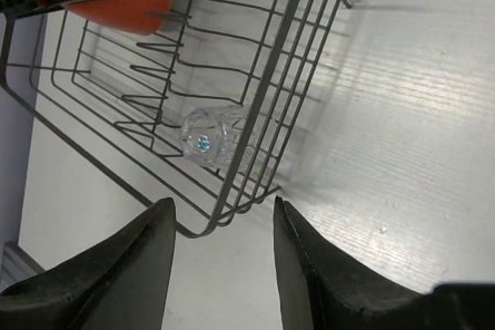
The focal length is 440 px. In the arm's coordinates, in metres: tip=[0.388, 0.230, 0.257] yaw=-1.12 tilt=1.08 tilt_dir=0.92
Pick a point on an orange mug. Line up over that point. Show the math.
Orange mug: pixel (136, 12)
Where the gripper would land: (436, 188)
Offset right in the image ~ -0.275 m
Offset up in the image ~ 0.178 m
Image right, in the arm's axes = (cos(yaw), sin(yaw)) = (cos(-1.12), sin(-1.12)) = (0.436, -0.900)
Image up, in the arm's axes = (-sin(yaw), cos(yaw)) = (0.900, 0.436)
Move = offset right * image right + offset up * image up = -0.275 * (0.436, -0.900) + 0.178 * (0.900, 0.436) = (0.040, 0.325) m
Goal = tip + move = (0.388, 0.230) + (0.040, 0.325) = (0.428, 0.555) m
Distance to move = sqrt(0.040**2 + 0.325**2) = 0.327 m
Lined up before the move (within 0.02 m)? 0.327 >= 0.02, so no
